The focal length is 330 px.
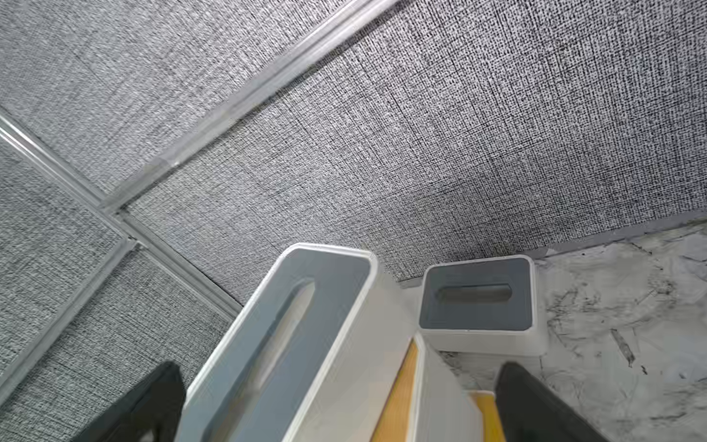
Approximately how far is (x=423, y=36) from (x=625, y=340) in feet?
1.487

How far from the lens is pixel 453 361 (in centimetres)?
56.0

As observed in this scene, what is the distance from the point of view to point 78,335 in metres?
0.670

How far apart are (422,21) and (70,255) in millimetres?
821

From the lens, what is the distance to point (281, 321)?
266mm

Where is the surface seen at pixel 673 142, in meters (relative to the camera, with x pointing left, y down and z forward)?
(-0.425, -0.098, 0.443)

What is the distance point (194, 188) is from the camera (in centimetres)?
68.1

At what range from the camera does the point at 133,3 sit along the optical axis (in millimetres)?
454

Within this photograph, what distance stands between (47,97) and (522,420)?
33.88 inches

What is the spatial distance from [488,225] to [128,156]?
0.726 metres

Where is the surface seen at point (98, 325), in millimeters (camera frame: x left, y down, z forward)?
(557, 211, 702)

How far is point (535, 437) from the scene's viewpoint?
0.085 m

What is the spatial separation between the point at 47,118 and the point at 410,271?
810 millimetres

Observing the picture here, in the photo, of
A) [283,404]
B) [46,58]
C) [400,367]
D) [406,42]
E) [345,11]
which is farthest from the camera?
[46,58]

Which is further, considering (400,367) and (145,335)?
(145,335)

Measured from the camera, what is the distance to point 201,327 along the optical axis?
0.880 m

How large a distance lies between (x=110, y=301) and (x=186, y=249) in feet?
0.610

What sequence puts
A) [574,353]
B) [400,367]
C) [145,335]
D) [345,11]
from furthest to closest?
[145,335], [574,353], [345,11], [400,367]

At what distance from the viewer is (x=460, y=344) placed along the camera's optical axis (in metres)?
0.533

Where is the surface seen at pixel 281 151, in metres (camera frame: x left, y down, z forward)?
(0.134, -0.120, 0.583)

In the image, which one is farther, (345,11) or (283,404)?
(345,11)

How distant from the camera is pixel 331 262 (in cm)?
25.9
